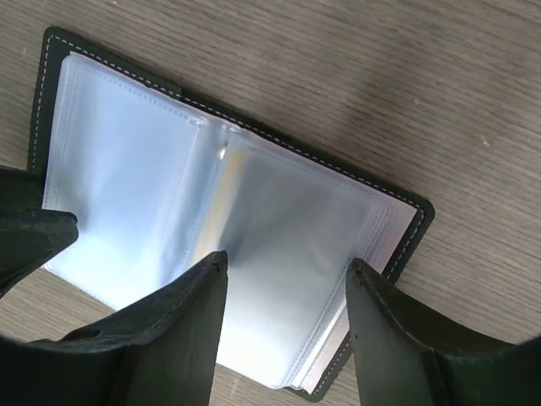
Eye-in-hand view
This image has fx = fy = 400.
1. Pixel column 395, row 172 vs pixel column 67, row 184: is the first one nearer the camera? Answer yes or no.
yes
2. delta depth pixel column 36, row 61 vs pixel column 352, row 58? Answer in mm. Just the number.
30
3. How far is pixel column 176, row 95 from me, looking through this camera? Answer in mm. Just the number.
146
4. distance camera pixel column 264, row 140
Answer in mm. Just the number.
144
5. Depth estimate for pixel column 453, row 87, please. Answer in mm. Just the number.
128
